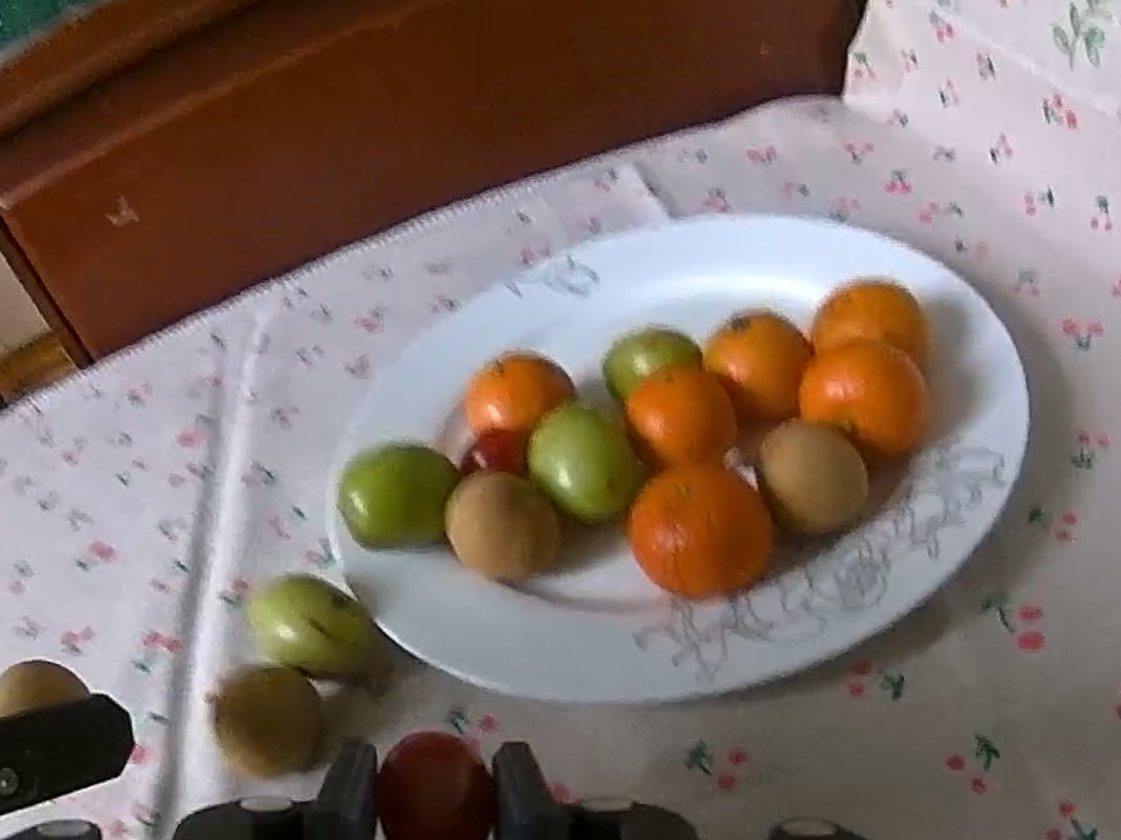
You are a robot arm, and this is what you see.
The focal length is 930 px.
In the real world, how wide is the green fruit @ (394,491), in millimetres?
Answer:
My estimate is 29 millimetres.
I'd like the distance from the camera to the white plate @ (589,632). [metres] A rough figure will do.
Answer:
Approximately 0.21 metres.
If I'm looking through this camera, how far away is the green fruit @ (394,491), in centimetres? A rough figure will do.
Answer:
Estimated at 24 centimetres.
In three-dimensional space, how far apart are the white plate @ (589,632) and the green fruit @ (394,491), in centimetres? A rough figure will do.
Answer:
Estimated: 6 centimetres.
